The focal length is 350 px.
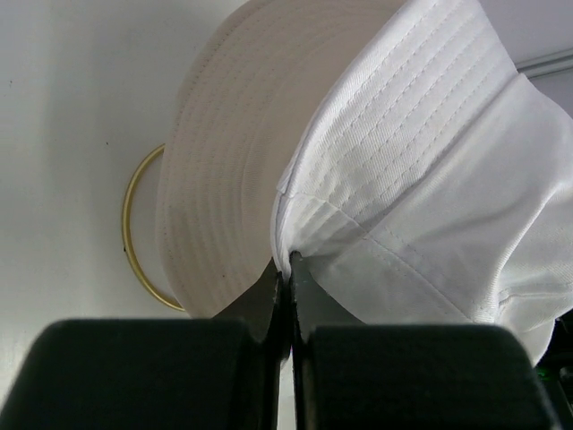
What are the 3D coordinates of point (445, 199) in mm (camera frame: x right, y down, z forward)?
(78, -9, 174)

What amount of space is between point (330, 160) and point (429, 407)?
0.124 m

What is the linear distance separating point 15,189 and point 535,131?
27.7 centimetres

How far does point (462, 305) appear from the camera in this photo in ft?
0.565

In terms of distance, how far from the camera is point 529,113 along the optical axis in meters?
0.177

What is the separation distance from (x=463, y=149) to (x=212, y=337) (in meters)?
0.173

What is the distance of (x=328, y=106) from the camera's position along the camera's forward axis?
0.437 ft

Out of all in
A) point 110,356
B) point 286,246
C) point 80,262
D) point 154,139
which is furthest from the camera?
point 154,139

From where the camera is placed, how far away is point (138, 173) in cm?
24.8

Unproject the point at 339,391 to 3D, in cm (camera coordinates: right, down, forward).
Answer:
(0.4, 1.5, 3.1)

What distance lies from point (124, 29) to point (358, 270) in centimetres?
23.4

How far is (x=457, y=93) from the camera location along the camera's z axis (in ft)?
0.544

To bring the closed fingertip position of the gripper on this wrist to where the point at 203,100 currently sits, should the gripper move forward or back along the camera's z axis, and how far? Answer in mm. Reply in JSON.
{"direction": "forward", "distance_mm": 26}

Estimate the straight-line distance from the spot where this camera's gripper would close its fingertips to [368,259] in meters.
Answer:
0.042

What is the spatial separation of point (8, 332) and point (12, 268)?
0.034 metres

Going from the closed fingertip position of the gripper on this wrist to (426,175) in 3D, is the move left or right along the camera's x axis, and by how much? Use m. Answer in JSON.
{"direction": "right", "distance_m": 0.068}

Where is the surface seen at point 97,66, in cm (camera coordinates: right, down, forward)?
(-12.7, -10.0, 22.9)

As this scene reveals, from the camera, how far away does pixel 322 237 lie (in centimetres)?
15.1

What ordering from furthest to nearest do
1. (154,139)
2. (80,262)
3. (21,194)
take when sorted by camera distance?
(154,139) > (80,262) > (21,194)

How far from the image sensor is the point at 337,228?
15.6 centimetres

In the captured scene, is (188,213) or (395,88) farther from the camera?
(188,213)

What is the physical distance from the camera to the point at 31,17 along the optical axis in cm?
20.0

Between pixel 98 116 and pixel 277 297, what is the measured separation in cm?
20.0

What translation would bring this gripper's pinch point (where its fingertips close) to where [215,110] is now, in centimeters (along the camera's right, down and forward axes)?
(-3.6, -7.2, 2.6)

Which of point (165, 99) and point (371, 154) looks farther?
point (165, 99)

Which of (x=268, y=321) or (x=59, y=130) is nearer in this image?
(x=268, y=321)

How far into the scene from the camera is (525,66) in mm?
680
